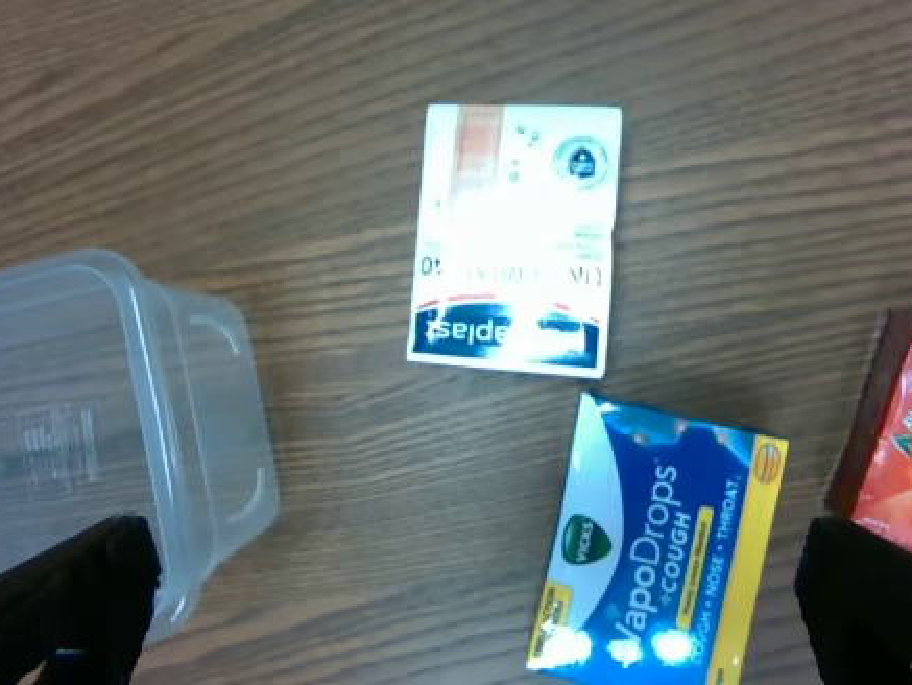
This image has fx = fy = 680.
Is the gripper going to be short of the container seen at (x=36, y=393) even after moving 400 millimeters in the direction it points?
No.
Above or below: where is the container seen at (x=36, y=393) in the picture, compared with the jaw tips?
Above.
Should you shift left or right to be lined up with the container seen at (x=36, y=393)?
Left.
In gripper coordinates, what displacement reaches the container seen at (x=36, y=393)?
Left by 221 millimeters, down by 112 millimeters, forward by 220 millimeters.
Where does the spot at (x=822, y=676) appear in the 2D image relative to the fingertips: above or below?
Below.
